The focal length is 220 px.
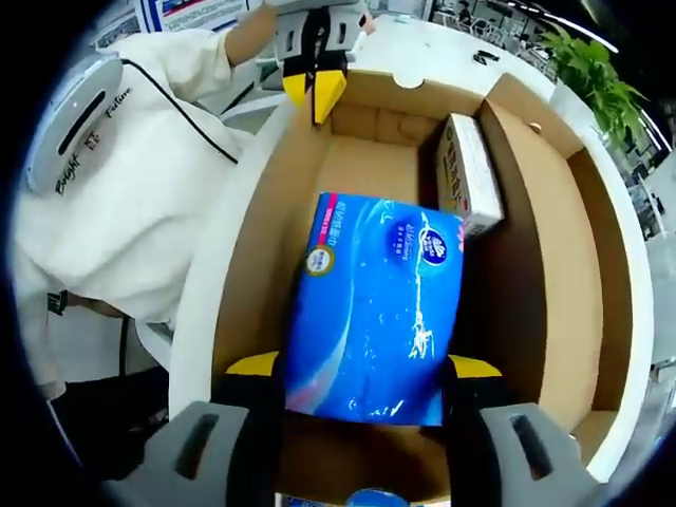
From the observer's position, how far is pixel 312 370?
0.100m

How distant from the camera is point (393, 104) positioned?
0.582 feet

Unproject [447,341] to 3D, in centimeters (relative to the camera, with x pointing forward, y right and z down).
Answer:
(10.6, 4.9, 4.5)

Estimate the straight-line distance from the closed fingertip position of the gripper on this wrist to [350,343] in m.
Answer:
0.029

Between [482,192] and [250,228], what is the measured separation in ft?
0.478

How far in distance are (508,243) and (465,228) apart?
3.6 cm

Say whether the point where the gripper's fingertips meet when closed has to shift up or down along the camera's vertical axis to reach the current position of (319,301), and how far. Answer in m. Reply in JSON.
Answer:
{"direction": "up", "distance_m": 0.032}

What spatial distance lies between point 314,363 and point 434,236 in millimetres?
97

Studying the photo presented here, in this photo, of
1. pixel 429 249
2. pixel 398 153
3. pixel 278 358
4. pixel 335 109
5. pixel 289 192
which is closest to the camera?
pixel 278 358

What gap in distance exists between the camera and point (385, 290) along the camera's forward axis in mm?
114

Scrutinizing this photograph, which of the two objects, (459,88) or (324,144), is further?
(324,144)

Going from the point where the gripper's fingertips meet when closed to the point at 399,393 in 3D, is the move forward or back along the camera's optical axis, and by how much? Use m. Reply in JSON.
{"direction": "back", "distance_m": 0.032}

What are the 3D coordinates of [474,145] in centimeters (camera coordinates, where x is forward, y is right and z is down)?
(15.0, 10.0, -9.4)

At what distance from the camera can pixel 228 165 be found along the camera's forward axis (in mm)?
228

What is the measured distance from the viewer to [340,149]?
0.222m

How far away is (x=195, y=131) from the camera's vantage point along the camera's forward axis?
0.197 m

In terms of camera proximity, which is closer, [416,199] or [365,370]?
[365,370]

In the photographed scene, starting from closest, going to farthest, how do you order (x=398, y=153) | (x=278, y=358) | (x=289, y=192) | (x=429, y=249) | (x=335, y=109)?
(x=278, y=358), (x=429, y=249), (x=289, y=192), (x=335, y=109), (x=398, y=153)

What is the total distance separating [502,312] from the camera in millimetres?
119

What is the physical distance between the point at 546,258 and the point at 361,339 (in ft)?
0.369

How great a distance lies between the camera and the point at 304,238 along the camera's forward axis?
19.3 cm

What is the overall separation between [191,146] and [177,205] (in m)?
0.081

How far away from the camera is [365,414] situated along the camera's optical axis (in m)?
0.092

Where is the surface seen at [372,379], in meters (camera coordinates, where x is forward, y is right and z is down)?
(0.098, 0.008, 0.060)

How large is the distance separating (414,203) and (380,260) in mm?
107

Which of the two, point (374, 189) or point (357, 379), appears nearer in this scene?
point (357, 379)

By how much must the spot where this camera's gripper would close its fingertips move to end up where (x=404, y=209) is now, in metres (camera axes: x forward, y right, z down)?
(0.003, 0.018, -0.084)
